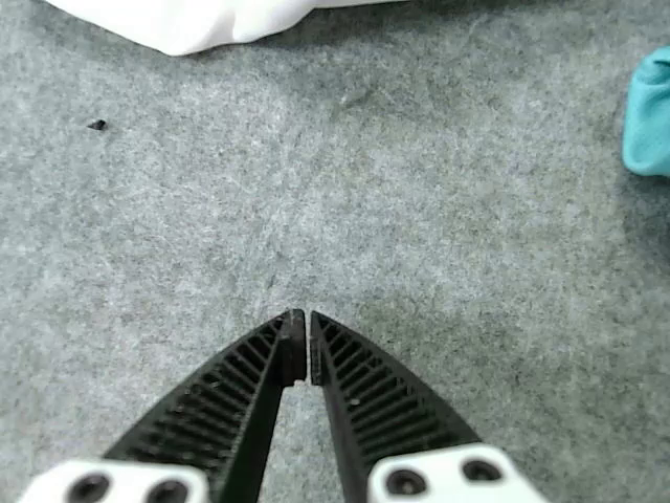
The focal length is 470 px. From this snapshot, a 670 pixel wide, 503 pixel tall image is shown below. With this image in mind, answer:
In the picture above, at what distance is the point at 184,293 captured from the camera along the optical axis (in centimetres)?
15.3

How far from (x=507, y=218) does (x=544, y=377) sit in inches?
1.76

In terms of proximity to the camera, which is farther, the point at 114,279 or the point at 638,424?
the point at 114,279

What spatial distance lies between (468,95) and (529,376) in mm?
84

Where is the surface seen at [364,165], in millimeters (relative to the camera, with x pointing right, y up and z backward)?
(13, 25, -149)

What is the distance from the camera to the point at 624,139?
0.130 meters

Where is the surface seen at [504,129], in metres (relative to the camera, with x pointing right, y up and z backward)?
(0.054, 0.034, -0.142)

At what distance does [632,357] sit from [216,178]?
0.433 feet

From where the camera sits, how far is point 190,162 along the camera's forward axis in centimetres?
16.1

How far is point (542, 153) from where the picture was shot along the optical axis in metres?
0.138

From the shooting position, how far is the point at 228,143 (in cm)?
16.0

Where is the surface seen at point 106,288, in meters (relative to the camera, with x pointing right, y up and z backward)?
(-0.072, -0.014, -0.159)

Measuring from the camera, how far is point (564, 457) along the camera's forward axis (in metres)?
0.125

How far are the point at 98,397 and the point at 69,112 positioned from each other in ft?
0.333

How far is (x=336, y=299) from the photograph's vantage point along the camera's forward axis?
0.470 ft

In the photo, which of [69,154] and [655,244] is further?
[69,154]

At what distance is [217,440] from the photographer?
0.264 feet

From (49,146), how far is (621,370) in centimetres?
19.6

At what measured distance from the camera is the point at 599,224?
0.132m

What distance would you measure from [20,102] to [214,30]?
85mm
